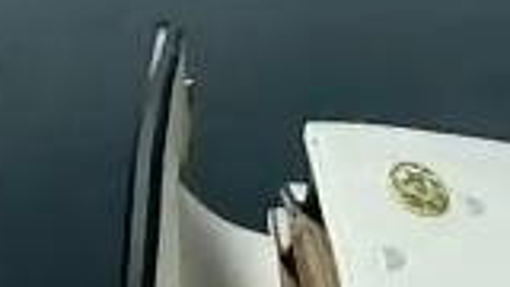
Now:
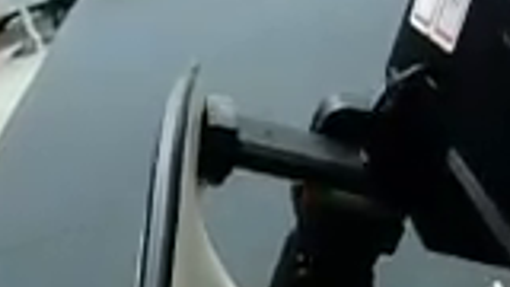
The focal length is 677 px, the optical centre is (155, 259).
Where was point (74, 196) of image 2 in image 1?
out of view
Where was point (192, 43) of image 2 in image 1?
out of view
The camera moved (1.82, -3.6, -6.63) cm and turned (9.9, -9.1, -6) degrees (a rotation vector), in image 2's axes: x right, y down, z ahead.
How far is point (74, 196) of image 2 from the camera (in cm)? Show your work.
Same point in image 1: out of view, so can't triangulate
Depth ≈ 67.4 cm
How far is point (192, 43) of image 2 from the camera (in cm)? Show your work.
Same point in image 1: out of view, so can't triangulate
Depth ≈ 94.6 cm
